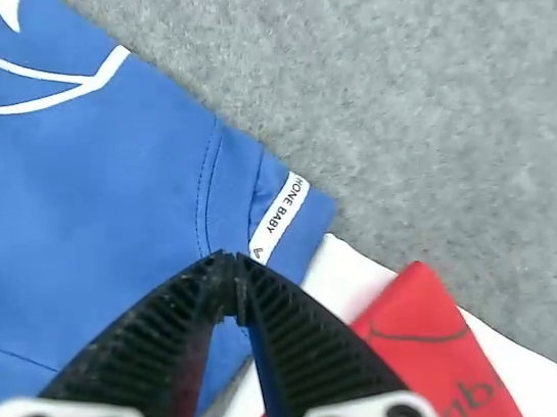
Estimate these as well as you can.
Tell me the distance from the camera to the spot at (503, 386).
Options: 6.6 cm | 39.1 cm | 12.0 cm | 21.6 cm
21.6 cm
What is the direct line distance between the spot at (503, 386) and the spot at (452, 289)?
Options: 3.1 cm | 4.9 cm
4.9 cm
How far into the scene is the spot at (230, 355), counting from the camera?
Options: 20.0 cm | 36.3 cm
20.0 cm
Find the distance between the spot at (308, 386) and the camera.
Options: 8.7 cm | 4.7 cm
8.7 cm
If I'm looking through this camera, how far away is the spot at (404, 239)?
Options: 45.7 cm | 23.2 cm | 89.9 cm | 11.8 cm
23.2 cm
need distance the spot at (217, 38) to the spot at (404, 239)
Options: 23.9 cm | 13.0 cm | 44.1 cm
13.0 cm
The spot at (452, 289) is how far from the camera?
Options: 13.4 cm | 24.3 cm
24.3 cm
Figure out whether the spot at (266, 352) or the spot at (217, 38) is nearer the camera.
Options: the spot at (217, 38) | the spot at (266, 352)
the spot at (266, 352)
